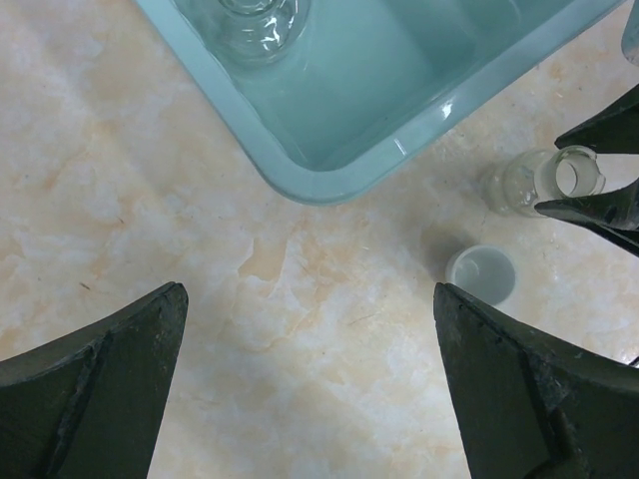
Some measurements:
is the small white cup more right than the gripper fingers
Write 1 for yes and 0 for no.
=> 1
Still short of the small white cup after the jaws advance 50 mm straight ahead? Write 1 for yes and 0 for no.
=> 1
How long is a straight line from the fingertips to the pale teal plastic bin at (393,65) in mm?
=> roughly 232 mm
